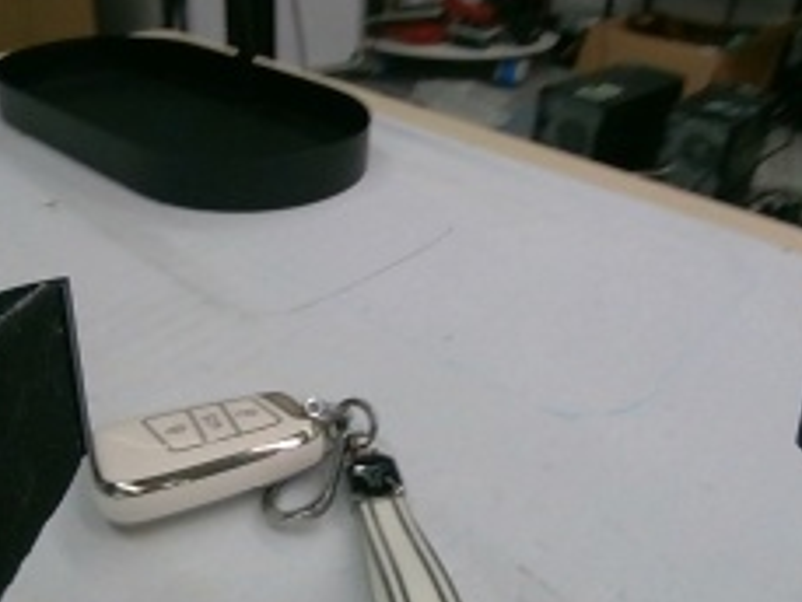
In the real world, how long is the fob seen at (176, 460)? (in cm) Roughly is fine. Roughly 7 cm
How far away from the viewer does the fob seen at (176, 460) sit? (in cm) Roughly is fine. Roughly 22 cm
